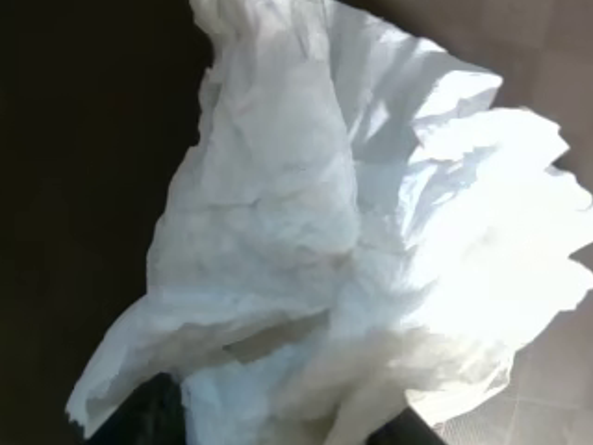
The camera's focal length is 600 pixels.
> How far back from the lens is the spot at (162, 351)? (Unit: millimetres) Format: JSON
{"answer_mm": 86}
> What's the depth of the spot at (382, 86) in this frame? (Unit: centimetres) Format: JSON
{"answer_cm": 9.7}
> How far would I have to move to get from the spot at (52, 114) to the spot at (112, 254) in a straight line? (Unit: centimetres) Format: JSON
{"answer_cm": 2.7}
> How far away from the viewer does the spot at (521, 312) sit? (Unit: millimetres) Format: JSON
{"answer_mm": 101}
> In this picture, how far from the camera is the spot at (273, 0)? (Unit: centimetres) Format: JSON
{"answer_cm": 9.2}
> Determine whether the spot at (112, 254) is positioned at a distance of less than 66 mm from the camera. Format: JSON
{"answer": false}
